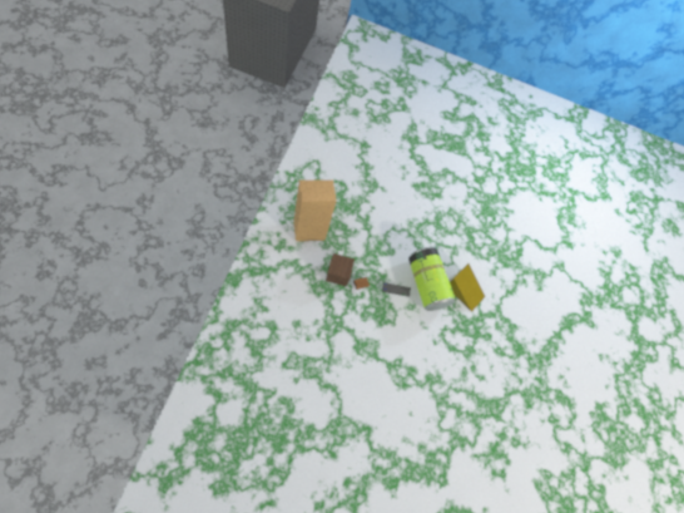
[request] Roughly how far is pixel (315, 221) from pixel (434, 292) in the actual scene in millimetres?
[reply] Around 275mm.
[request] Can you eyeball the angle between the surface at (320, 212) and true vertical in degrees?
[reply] Around 0°.
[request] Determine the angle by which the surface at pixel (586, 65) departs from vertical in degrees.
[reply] Around 0°.
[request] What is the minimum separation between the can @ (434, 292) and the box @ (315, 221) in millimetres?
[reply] Around 180mm.
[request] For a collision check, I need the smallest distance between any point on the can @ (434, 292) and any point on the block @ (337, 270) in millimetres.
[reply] Around 121mm.
